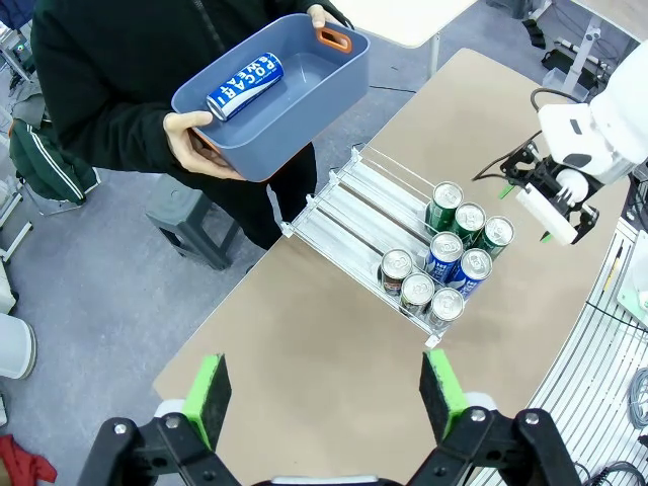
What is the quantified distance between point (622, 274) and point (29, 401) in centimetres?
286.6

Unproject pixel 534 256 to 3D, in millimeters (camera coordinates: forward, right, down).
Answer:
(660, 427, 24)

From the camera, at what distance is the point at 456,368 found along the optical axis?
60.9 centimetres

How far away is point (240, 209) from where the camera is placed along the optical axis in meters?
1.030

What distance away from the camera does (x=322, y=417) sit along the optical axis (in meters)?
0.610

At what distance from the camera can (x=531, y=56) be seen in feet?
6.651

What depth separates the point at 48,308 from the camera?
5.809 ft

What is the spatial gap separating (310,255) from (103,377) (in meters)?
1.563

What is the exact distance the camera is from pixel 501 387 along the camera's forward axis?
0.580 metres

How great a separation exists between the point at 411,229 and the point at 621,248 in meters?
0.632

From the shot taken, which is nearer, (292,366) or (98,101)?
(98,101)

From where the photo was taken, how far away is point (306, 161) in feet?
3.647

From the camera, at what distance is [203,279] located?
1.724 metres

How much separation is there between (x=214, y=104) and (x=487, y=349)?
2.100 feet

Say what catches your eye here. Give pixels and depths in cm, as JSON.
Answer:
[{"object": "dispenser", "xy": [349, 208], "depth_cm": 75.0}]

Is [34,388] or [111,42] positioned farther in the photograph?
[34,388]

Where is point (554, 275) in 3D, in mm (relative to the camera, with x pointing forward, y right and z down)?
(638, 467, 63)

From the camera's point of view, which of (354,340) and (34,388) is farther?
(34,388)
